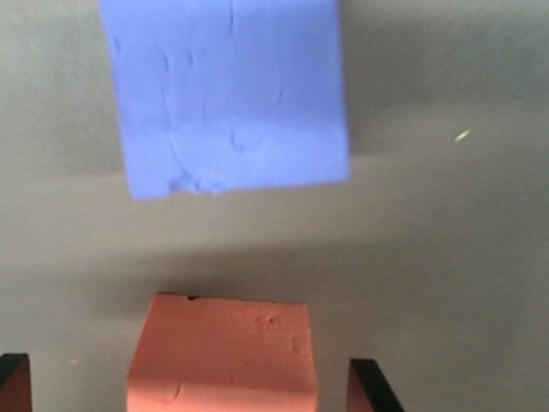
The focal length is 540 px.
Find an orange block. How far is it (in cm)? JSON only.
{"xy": [221, 380], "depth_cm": 16.9}
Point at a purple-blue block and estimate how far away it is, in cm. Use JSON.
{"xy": [226, 53], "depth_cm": 13.8}
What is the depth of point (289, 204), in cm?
20.9
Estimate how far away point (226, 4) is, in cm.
13.6
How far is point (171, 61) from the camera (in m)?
0.139
